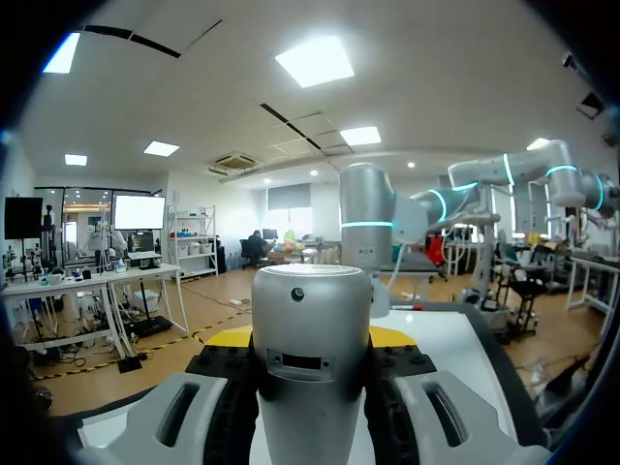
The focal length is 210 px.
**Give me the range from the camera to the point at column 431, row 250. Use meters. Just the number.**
3.636

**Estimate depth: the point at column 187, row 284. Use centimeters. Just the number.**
363.4

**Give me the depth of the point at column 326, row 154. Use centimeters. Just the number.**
398.5

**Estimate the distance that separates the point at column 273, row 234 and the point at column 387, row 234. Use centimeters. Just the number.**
548.9

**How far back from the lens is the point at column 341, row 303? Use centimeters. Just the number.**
7.6

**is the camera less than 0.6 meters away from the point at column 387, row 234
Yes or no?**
Yes.

